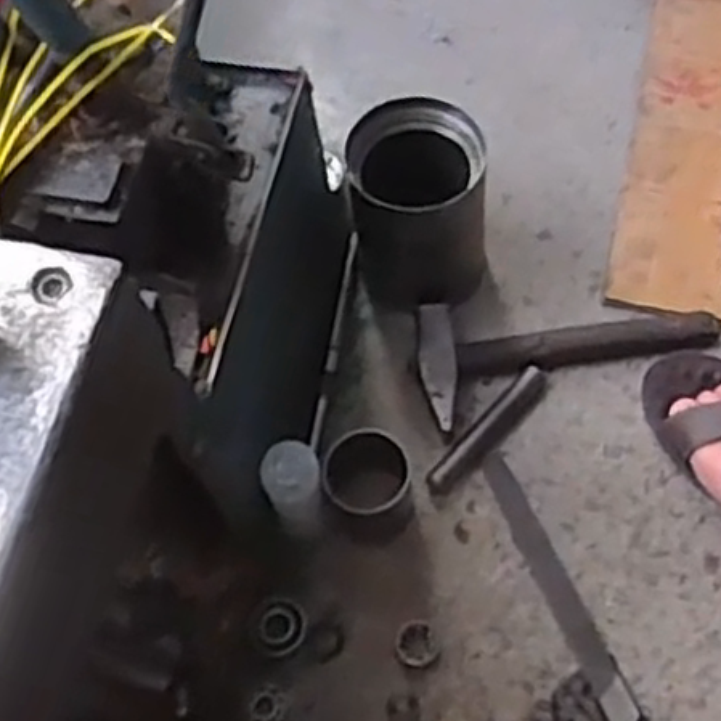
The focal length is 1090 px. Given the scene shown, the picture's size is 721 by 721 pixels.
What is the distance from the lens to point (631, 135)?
107.6cm

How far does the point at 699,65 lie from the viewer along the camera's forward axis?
3.682 feet

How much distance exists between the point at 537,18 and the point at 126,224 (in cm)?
65.6

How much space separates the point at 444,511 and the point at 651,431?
19.7 centimetres

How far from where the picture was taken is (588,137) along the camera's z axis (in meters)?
1.102

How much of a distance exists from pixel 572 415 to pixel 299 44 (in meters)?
0.517

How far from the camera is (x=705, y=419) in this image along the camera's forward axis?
90.4 centimetres

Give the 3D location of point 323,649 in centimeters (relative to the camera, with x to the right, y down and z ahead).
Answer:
(-2.8, 23.1, 88.9)

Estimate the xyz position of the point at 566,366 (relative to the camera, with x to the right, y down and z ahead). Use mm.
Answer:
(186, 6, 970)

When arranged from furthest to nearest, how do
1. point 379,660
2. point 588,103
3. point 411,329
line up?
point 588,103
point 411,329
point 379,660

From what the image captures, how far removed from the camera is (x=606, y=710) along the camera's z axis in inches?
33.19

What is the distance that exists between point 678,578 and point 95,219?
0.544m

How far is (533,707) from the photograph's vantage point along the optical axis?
85.0 cm

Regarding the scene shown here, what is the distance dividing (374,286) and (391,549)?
25.7 cm

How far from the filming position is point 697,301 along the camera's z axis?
99.1cm

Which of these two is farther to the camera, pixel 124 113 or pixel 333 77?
pixel 333 77

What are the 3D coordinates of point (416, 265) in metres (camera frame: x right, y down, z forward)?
(0.051, -0.085, 0.974)

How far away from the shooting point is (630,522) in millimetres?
914

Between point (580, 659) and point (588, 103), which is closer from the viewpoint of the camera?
point (580, 659)

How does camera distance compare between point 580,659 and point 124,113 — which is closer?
point 124,113

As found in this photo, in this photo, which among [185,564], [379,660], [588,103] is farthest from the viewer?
[588,103]

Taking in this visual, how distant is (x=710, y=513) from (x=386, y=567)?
0.278m

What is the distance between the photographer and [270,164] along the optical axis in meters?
0.802
